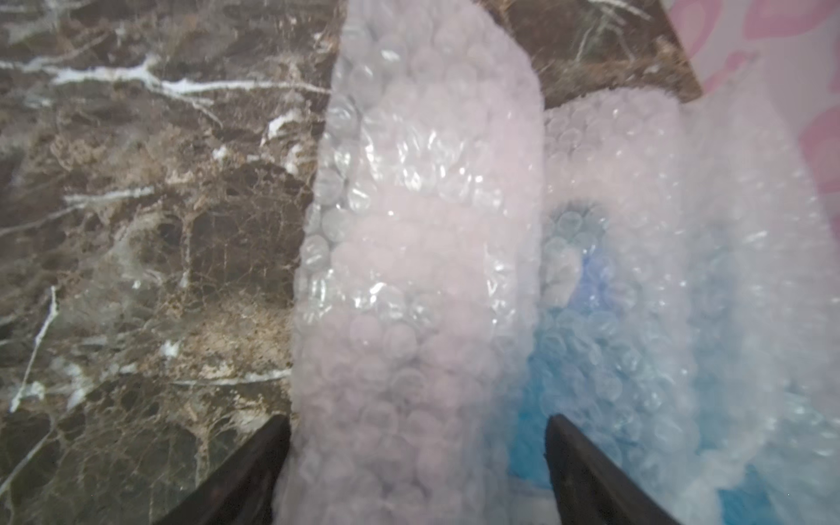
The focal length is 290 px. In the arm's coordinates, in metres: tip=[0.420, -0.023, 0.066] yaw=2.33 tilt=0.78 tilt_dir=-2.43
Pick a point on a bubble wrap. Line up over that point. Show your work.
Bubble wrap: pixel (421, 241)
Spot straight below the gripper: (413, 408)
Gap right in the image: about -0.001 m
Gap up in the image: about 0.045 m
Image right, in the arm's axes = (cos(yaw), sin(yaw)) = (cos(2.33), sin(2.33)) = (-0.688, 0.725)
Image up, in the arm's axes = (-sin(yaw), cos(yaw)) = (-0.725, -0.688)
Move = gap right * image right + gap up * image up = -0.001 * (-0.688, 0.725) + 0.045 * (-0.725, -0.688) = (-0.032, -0.032) m
Goal = tip + move = (0.420, -0.023) + (-0.032, -0.032) = (0.388, -0.055) m
Length of the move = sqrt((-0.032)^2 + (-0.032)^2) = 0.045 m
Already lined up (within 0.02 m)? 0.045 >= 0.02, so no
